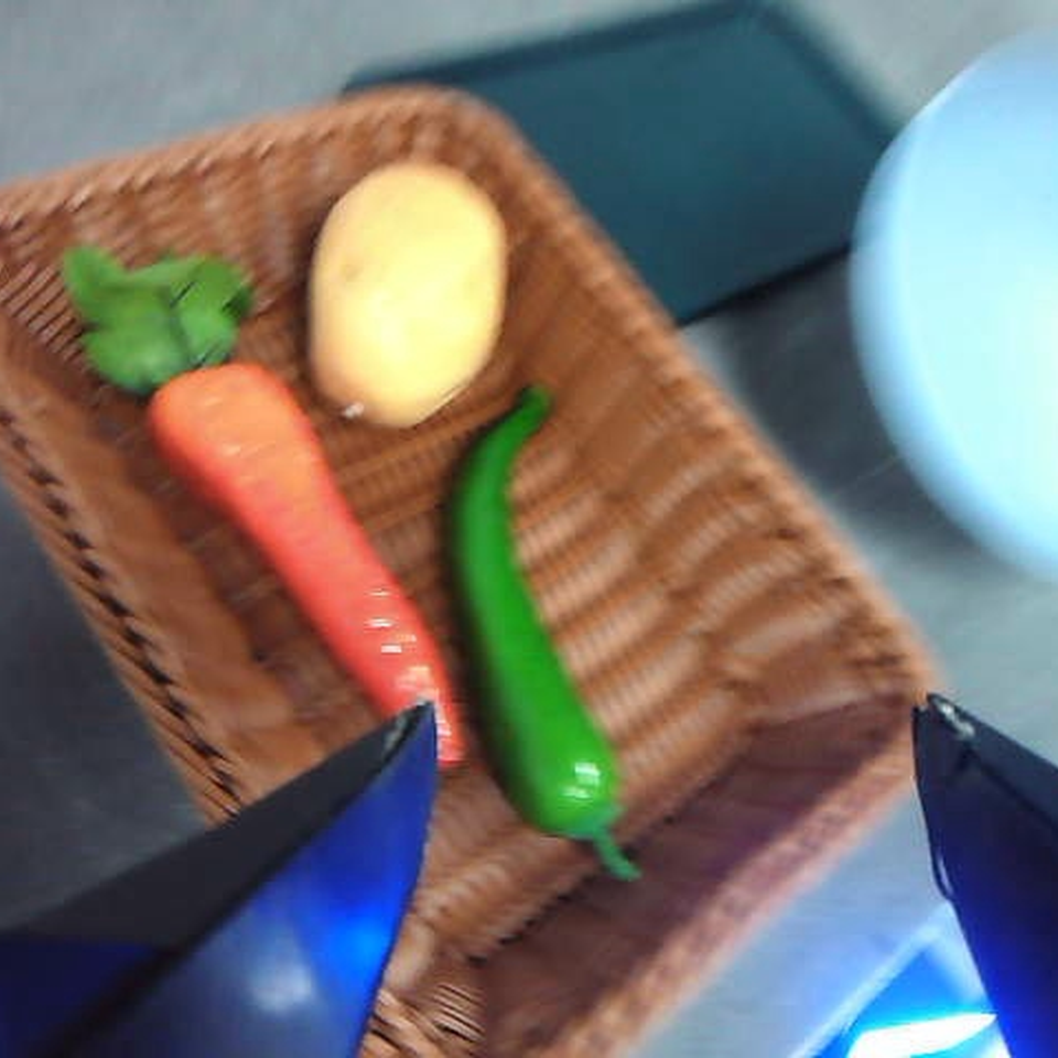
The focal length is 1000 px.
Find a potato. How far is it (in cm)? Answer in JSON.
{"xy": [404, 289], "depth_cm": 31.0}
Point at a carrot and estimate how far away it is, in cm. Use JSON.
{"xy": [300, 532], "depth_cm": 29.1}
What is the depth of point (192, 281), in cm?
29.5
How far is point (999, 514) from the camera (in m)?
0.34
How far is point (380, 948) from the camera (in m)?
0.11
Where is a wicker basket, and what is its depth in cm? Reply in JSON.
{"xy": [686, 472], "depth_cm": 34.3}
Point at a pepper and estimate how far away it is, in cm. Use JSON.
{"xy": [521, 640], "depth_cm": 29.9}
